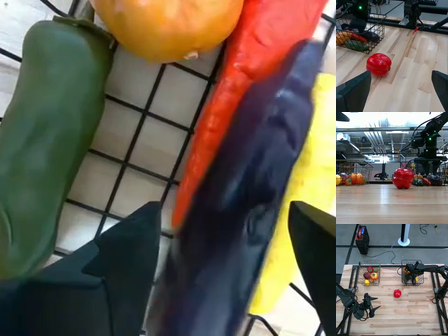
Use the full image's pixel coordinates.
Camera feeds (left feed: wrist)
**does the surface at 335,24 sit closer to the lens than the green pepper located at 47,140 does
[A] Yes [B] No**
[B] No

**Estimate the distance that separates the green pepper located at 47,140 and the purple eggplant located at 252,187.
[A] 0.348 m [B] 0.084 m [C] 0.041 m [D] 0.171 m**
[B] 0.084 m

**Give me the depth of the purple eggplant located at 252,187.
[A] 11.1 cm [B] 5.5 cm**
[A] 11.1 cm

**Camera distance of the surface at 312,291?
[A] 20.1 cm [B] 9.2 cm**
[B] 9.2 cm

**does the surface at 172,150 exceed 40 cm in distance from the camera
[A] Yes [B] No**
[B] No

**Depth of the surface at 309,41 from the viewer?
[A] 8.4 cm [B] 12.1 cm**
[B] 12.1 cm

